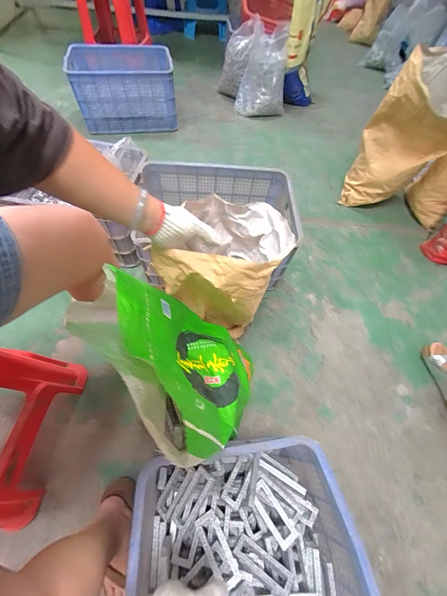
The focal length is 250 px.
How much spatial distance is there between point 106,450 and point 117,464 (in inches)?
1.97

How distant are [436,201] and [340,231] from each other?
1.429 feet

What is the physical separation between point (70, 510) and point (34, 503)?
8.7 cm

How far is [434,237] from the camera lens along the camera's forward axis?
1.089m

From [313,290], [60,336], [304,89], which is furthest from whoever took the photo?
[304,89]

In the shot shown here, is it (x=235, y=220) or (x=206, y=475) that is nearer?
(x=206, y=475)

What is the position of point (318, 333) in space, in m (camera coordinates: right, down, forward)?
(0.346, 0.131, 0.915)

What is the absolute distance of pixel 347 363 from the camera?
2.827 ft

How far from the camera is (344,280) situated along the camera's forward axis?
3.429ft

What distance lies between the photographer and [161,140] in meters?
1.477

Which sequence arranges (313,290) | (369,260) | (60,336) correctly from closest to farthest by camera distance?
1. (60,336)
2. (313,290)
3. (369,260)

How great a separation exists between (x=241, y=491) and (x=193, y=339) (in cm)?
33.7

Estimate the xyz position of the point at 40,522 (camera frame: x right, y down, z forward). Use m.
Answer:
(-0.445, 0.545, 0.609)

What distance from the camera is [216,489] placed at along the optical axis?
51.8cm

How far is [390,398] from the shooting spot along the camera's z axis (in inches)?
32.21

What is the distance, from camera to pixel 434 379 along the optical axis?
2.755 ft

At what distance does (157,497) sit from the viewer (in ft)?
1.784

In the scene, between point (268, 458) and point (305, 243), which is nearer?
point (268, 458)

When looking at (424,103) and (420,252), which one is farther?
(420,252)

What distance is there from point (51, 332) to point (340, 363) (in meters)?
0.994

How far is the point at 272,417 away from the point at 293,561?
1.029 ft

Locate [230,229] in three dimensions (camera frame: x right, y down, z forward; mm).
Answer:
(19, -176, 642)

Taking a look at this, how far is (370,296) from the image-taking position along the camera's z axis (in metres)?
1.018
